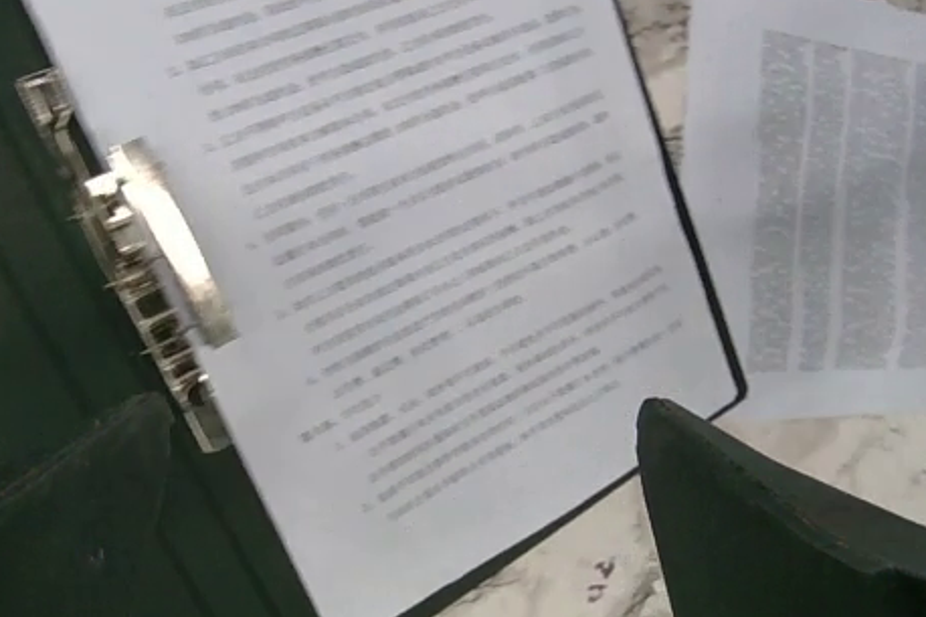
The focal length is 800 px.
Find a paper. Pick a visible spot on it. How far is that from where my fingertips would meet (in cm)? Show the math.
Where the fingertips would meet: pixel (401, 416), depth ≈ 14.9 cm
Paper: pixel (846, 114), depth ≈ 39.1 cm
Ahead = object depth − fingertip depth = 39.1 − 14.9 = 24.2 cm
Right of the fingertips ≈ 21.0 cm
Down from the fingertips ≈ -11.9 cm
Distance = √(ahead² + right² + down²) = √(24.2² + 21.0² + (-11.9)²) = 34.2 cm
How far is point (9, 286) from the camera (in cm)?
24.6
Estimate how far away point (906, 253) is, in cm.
41.8
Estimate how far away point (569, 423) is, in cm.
33.4
